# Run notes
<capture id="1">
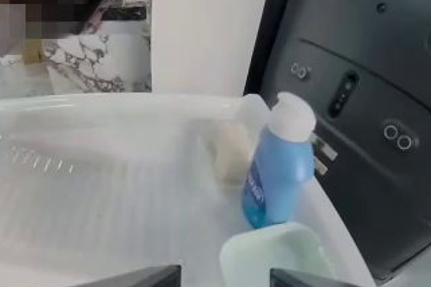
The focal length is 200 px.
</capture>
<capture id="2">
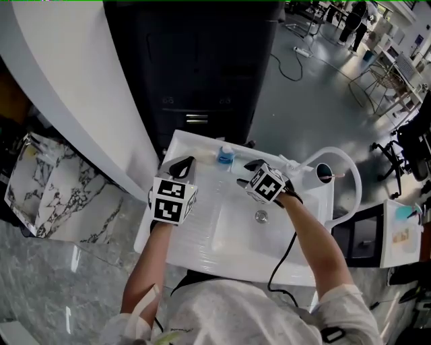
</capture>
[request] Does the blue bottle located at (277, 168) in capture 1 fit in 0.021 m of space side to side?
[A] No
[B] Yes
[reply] A
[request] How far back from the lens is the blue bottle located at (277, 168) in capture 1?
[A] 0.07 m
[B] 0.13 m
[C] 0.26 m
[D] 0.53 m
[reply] B
